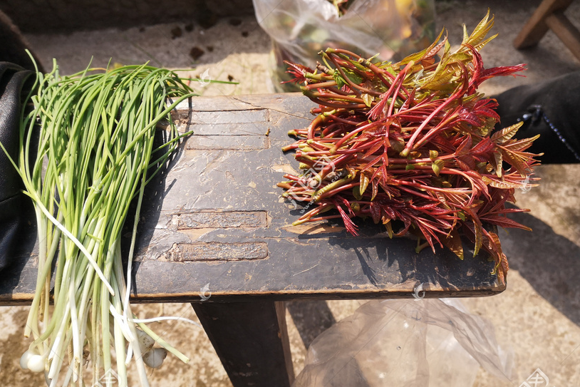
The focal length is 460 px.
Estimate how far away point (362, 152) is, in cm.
42.3
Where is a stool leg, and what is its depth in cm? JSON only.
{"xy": [543, 12], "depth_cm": 87.6}
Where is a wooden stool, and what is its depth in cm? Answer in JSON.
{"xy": [566, 29], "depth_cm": 87.0}
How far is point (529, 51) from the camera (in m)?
0.949
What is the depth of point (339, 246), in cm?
44.9
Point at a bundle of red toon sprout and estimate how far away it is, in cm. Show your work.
Position in the image: (410, 145)
Edges: (288, 70), (521, 184)
Span in pixels = sqrt((521 - 288)**2 + (184 - 70)**2) = 259 px
True span ~ 23.8 cm
Distance = focal length * true span / span in pixels = 460 * 23.8 / 259 = 42.3 cm
